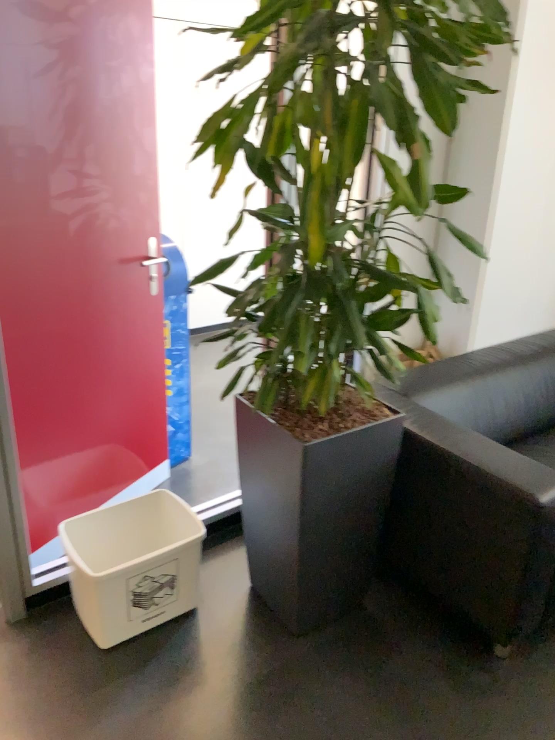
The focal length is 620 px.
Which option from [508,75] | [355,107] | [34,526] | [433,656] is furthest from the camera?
[508,75]

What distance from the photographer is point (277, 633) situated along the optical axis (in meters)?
2.03

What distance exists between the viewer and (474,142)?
2.47m

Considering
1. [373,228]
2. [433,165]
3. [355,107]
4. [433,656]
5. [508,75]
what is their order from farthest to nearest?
1. [433,165]
2. [508,75]
3. [433,656]
4. [373,228]
5. [355,107]

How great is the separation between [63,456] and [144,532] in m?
0.42

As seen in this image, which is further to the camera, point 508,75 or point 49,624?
point 508,75

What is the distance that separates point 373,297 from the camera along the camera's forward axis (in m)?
1.62

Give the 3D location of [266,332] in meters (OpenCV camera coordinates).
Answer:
(-0.03, -0.08, 1.61)

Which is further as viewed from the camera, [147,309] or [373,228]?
[147,309]

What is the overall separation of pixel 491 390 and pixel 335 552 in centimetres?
98

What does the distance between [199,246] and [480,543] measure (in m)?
3.26

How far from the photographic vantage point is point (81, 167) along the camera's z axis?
207 cm

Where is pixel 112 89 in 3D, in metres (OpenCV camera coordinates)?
(-0.56, -0.93, 2.12)

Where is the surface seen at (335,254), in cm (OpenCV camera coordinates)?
(15, -28, 160)

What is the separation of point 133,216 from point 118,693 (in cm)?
163

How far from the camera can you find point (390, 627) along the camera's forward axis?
206 cm

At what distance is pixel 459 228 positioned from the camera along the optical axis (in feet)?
8.51

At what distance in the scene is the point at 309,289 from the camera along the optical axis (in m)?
1.55

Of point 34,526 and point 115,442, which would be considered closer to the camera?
point 34,526

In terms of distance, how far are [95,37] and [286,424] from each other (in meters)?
1.41

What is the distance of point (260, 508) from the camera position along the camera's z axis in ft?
6.46

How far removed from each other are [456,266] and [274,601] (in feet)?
4.93

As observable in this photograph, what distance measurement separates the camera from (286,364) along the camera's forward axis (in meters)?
1.61
